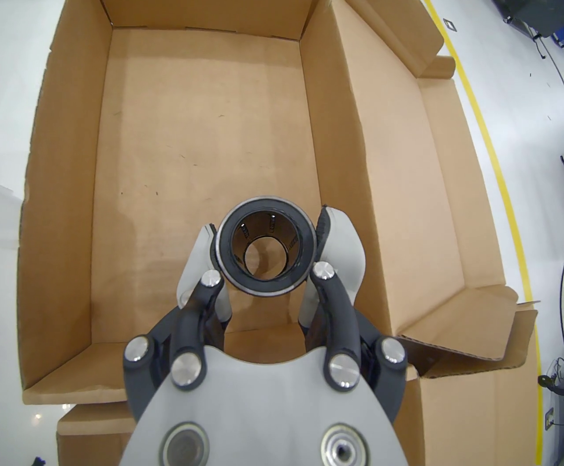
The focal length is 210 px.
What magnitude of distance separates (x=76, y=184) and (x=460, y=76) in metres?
2.13

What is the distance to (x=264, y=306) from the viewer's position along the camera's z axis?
18.4 centimetres

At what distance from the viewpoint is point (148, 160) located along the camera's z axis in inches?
7.32

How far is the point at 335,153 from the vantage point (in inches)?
7.38

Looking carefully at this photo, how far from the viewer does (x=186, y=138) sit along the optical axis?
0.644 ft

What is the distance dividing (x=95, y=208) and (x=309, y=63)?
9.92 inches

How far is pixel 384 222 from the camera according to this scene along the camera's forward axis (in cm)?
15.0

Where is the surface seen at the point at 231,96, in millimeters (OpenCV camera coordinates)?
(-46, -130, 213)

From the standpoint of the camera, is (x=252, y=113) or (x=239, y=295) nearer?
(x=239, y=295)

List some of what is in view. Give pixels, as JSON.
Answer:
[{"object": "black cylindrical bearing", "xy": [304, 262]}]

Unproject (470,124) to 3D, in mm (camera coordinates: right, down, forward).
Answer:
(1251, -639, 1261)

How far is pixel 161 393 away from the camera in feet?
0.17

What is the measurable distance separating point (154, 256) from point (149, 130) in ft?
0.38

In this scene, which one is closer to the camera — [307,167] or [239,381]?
[239,381]

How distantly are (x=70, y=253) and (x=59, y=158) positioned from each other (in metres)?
0.07

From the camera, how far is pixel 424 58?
27.2cm

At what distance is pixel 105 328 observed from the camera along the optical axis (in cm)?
15.7

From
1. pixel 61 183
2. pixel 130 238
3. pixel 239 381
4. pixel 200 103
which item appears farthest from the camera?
pixel 200 103
